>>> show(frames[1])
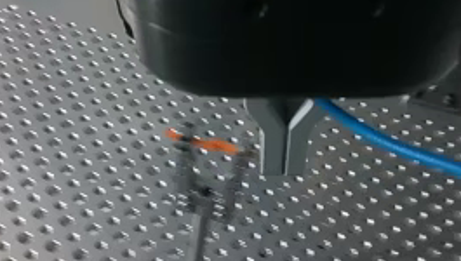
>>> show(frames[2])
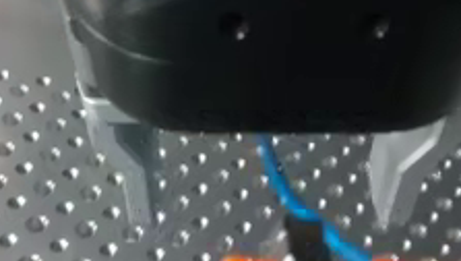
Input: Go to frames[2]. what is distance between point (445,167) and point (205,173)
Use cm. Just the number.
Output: 13.8
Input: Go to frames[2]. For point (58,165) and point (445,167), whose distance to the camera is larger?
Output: point (445,167)
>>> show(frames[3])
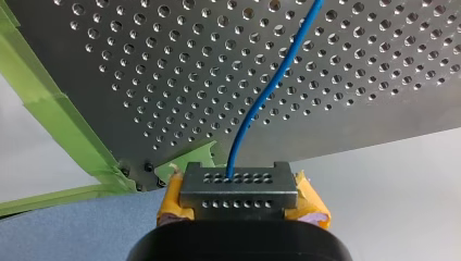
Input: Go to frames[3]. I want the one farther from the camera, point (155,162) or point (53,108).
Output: point (155,162)
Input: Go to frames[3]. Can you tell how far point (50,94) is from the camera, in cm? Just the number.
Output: 30.5
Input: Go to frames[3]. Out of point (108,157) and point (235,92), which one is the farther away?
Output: point (108,157)
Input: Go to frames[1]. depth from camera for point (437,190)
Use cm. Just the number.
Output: 42.5
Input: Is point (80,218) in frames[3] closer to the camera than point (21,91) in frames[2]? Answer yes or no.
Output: no
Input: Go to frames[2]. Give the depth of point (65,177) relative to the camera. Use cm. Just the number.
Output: 28.3
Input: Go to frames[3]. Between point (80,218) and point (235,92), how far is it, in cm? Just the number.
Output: 29.8
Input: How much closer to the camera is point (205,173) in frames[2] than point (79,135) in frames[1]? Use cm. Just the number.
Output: 12.0
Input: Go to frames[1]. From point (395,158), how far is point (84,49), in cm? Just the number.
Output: 29.0
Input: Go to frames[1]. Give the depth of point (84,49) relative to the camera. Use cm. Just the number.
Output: 48.2
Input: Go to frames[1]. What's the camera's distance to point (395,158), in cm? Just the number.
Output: 43.9
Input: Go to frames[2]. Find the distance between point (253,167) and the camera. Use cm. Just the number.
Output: 31.3
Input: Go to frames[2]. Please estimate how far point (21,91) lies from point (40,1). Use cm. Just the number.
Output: 7.6
